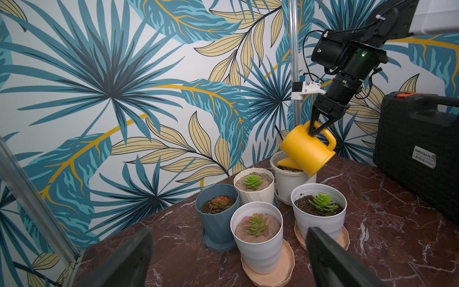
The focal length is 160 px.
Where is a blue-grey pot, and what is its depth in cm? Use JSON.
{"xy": [215, 222], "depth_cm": 44.1}
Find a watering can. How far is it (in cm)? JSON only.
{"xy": [308, 151], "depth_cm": 44.1}
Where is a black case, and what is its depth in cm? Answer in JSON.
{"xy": [413, 124], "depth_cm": 49.4}
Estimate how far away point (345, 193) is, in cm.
58.5
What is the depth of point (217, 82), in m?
0.743
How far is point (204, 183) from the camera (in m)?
0.802
